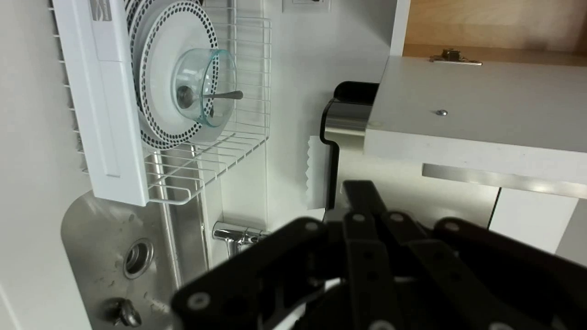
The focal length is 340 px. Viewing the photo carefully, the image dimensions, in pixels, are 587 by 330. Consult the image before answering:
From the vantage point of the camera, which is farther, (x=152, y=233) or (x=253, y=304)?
(x=152, y=233)

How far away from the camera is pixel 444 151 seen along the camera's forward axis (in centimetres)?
20.5

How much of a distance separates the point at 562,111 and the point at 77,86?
581 millimetres

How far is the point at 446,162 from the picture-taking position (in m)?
0.208

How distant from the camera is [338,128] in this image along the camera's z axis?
2.338 feet

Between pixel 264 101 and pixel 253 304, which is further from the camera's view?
pixel 264 101

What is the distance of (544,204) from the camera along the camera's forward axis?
89.0cm

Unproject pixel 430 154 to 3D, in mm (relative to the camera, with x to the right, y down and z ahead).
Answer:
(84, -7, 209)

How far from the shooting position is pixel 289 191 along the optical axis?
40.94 inches

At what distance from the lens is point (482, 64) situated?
0.454 metres

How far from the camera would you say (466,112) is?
251 mm

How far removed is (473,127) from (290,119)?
0.738m

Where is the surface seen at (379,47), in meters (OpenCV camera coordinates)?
(0.199, -0.283, 0.806)

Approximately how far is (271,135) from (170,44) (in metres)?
0.427

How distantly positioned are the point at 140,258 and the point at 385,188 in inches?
29.06

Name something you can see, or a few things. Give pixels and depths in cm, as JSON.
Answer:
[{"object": "open cupboard", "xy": [495, 27], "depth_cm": 70.2}, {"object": "paper-towel dispenser", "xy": [399, 180], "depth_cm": 73.0}, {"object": "plates", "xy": [158, 82], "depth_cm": 58.3}, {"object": "dish rack", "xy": [252, 119], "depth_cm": 95.2}]

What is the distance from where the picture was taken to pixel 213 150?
38.36 inches

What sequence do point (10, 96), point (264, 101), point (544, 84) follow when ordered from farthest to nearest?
point (264, 101) → point (10, 96) → point (544, 84)
